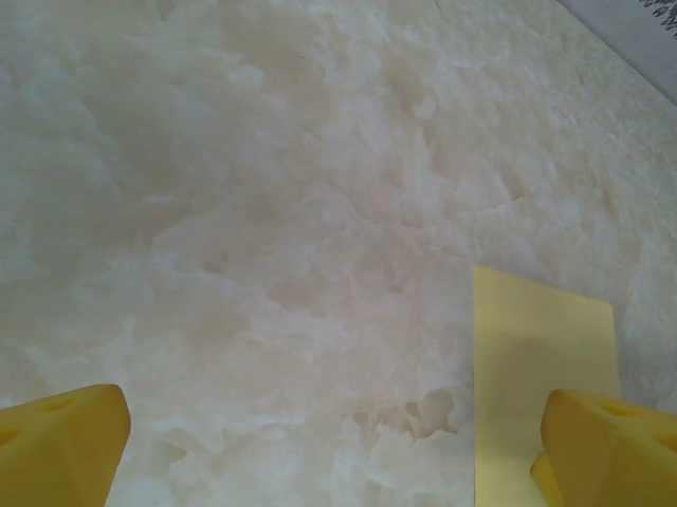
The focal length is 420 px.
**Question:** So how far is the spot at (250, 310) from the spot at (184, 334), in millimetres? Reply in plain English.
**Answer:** The vector from the spot at (250, 310) to the spot at (184, 334) has a length of 32 millimeters.

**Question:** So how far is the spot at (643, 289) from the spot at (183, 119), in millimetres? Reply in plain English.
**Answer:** The vector from the spot at (643, 289) to the spot at (183, 119) has a length of 474 millimeters.

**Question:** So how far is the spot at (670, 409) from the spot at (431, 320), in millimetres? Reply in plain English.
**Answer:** The vector from the spot at (670, 409) to the spot at (431, 320) has a length of 338 millimeters.

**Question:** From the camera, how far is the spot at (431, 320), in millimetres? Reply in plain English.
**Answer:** Seen from the camera, the spot at (431, 320) lies at a depth of 261 millimeters.

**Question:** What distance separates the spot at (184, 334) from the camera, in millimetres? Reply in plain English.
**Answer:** The z-distance from the camera to the spot at (184, 334) is 181 millimeters.

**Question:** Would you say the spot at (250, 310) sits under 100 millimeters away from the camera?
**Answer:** Nope.

